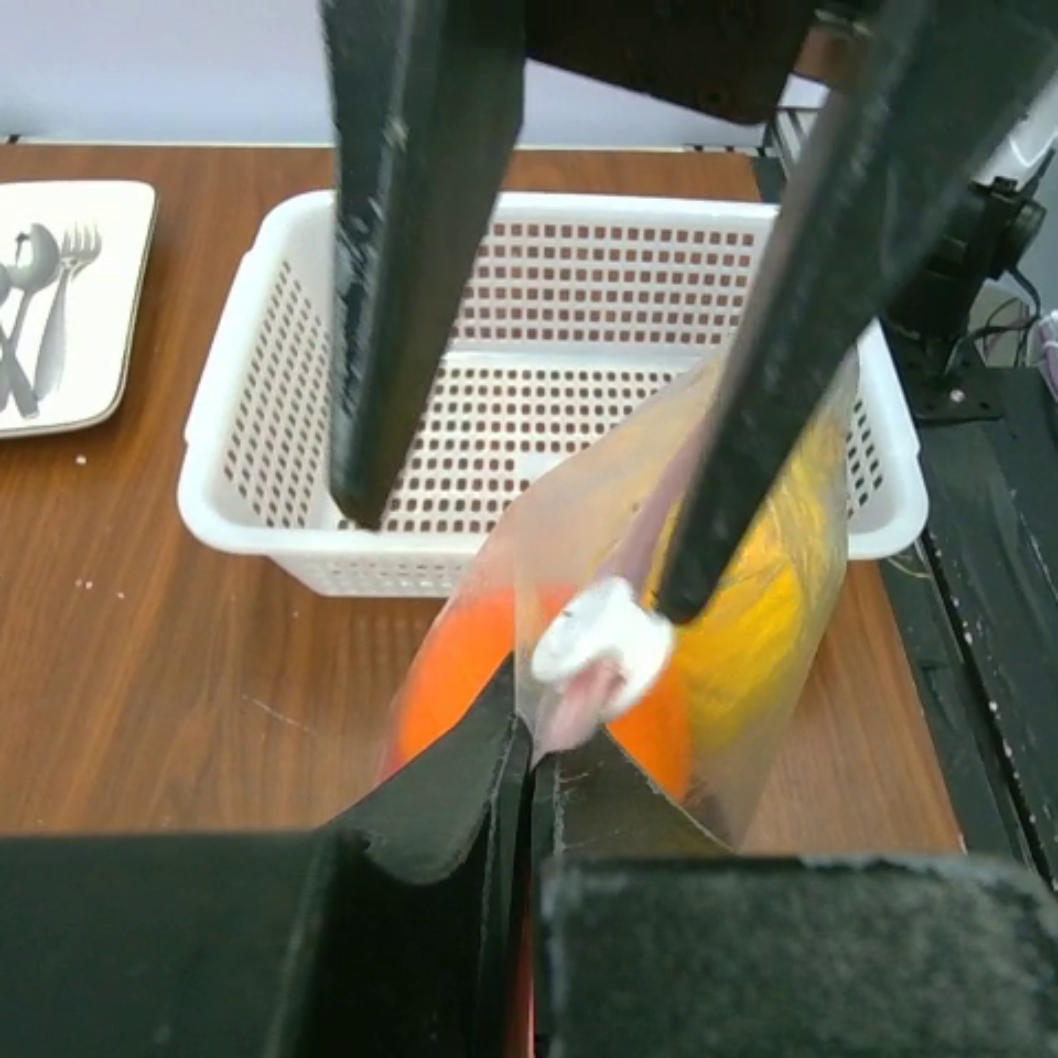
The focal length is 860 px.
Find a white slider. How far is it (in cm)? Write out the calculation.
Location: (602, 627)
Edge pixels: (562, 613), (649, 688)
Apparent size = √((649 - 562)² + (688 - 613)²) = 115 px
True size ≈ 1.4 cm
Distance = focal length × true size / apparent size = 860 × 1.4 / 115 = 10.5 cm
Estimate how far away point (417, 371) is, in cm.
10.7
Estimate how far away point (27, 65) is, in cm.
72.8
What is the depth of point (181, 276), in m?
0.625
